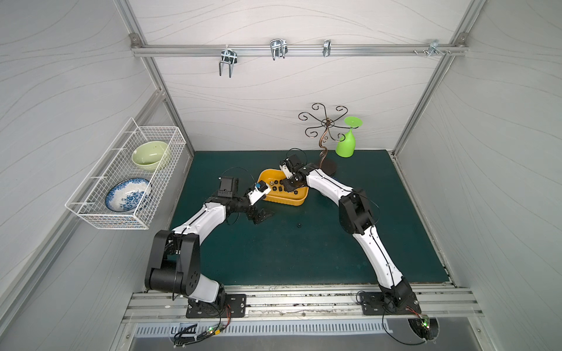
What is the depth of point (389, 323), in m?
0.723
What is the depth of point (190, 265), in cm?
44.2
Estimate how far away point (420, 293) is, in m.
0.786
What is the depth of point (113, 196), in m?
0.623
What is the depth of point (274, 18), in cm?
75.5
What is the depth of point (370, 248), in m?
0.660
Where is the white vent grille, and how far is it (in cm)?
(342, 326), 71.4 cm
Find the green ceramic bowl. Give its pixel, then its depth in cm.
(147, 156), 73.1 cm
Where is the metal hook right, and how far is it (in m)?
(434, 47), 0.780 m
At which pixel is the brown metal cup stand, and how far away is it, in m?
(328, 124), 0.903 m
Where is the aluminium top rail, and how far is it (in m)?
(136, 49), 0.782 m
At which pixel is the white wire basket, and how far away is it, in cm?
(124, 189), 64.9 cm
